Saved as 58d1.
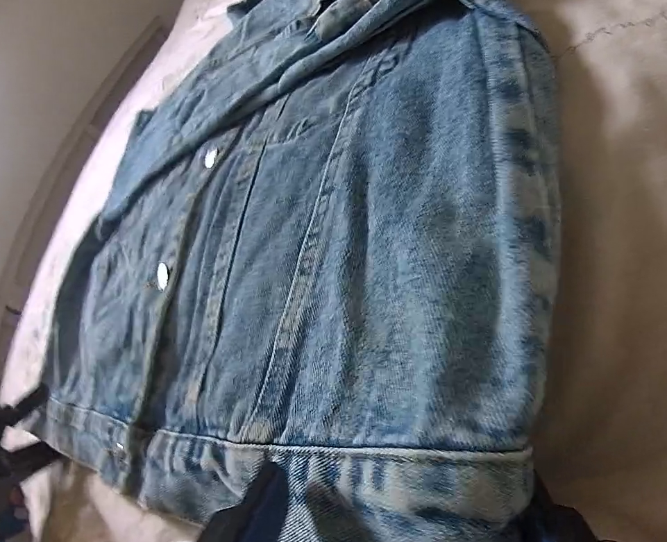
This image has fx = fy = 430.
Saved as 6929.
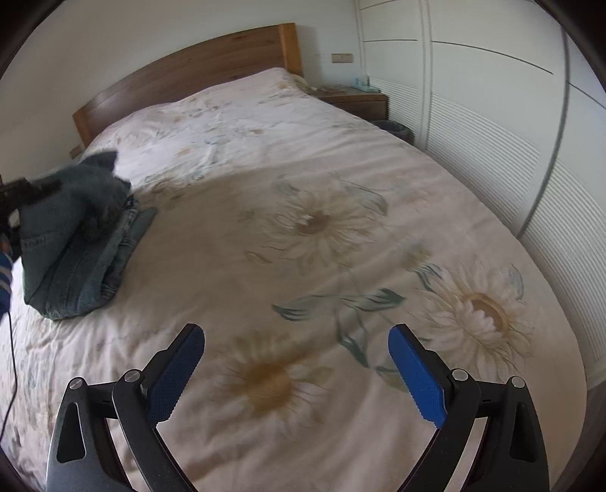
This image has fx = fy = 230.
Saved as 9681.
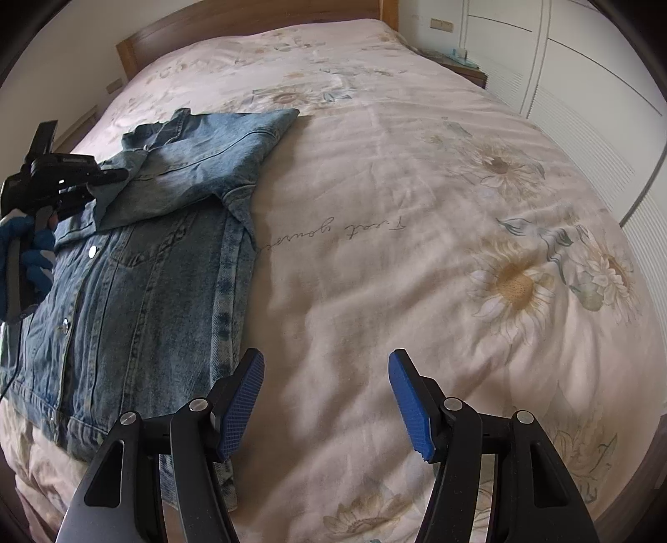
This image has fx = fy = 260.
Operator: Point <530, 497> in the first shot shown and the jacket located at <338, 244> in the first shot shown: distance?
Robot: 10.4 cm
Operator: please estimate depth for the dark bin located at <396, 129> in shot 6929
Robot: 118.6 cm
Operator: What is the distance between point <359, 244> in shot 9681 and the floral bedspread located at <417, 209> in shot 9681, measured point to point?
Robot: 6.6 cm
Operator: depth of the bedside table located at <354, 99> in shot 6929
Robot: 121.2 cm
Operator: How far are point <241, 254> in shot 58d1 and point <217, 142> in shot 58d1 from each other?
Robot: 15.2 cm
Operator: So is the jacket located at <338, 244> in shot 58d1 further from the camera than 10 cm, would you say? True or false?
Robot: true
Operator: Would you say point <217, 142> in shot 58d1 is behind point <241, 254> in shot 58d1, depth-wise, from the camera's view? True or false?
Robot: true
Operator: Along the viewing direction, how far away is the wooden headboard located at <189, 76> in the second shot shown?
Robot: 110.7 cm
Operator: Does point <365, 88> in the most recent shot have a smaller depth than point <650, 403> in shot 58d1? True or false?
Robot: false
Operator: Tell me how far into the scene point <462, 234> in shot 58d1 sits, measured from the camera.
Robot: 11.4 cm
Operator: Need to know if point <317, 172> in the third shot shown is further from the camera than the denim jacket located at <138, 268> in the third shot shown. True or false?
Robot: true
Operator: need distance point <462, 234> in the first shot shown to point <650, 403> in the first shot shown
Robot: 6.7 cm
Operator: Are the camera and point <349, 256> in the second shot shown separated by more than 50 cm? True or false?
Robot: false
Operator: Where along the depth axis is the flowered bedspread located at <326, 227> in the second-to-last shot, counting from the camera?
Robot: 26.3 cm
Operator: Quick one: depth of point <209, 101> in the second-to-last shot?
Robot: 95.8 cm
